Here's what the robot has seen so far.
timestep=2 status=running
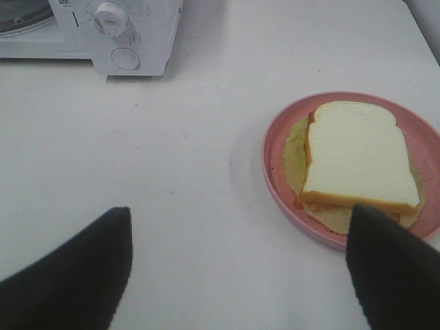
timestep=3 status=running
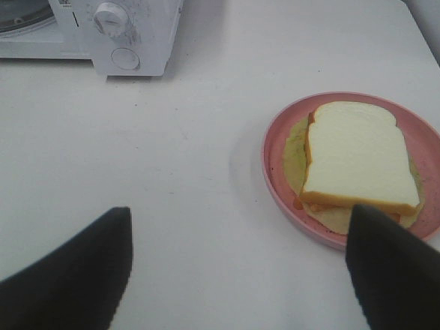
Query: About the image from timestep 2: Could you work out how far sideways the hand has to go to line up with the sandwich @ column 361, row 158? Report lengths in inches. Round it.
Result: right: 5 in
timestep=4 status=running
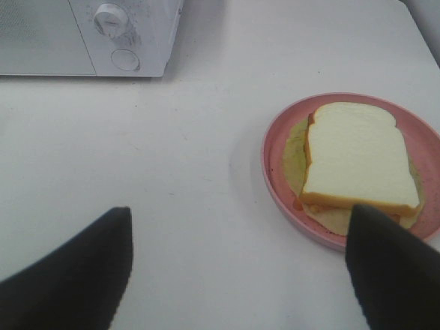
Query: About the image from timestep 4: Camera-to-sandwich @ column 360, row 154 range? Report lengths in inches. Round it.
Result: 15 in
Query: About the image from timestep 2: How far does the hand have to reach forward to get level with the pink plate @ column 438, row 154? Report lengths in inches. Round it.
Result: 11 in
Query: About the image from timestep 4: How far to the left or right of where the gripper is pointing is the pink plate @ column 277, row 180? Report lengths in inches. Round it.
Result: right: 2 in
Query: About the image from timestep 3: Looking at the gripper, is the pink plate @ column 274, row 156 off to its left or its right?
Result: right
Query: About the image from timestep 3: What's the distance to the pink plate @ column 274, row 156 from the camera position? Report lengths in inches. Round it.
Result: 17 in
